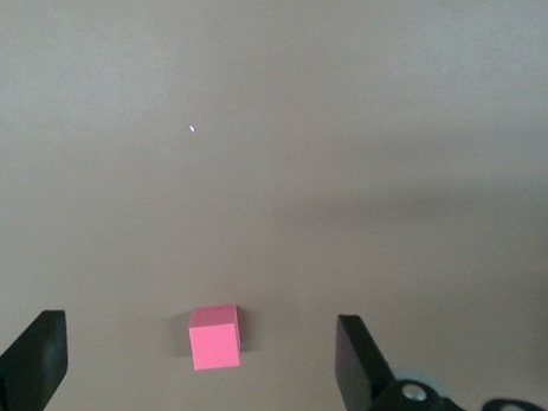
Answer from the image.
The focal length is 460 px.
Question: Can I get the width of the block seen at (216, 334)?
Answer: Probably around 6.3 cm.

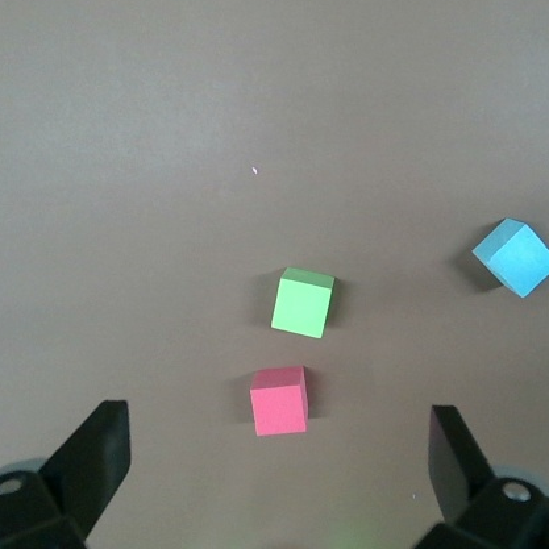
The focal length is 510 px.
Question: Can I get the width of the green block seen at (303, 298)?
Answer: Probably around 6.0 cm.

